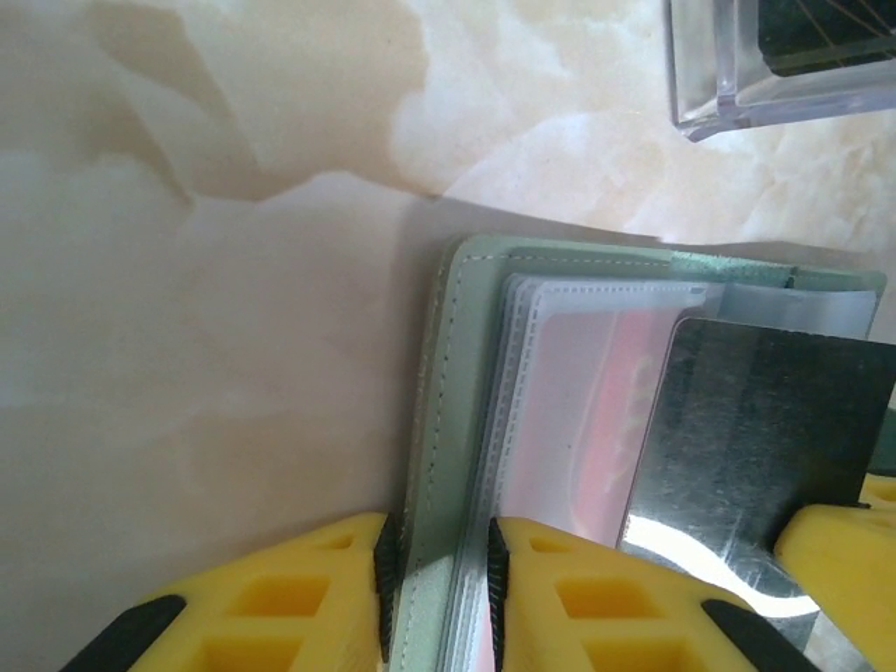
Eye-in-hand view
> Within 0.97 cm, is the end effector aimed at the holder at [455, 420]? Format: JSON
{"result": false}
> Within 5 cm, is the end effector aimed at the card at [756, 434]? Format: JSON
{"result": false}
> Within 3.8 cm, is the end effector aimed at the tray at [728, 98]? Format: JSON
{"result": false}
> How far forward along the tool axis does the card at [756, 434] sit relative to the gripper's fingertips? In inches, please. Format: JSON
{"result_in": 1.2}
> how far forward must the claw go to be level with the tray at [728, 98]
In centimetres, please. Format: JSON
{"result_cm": 4.3}
